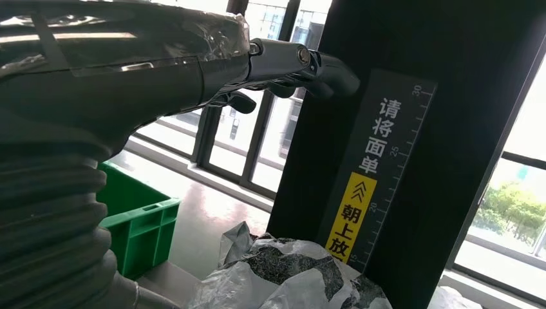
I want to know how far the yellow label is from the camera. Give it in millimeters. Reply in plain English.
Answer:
Roughly 250 mm.
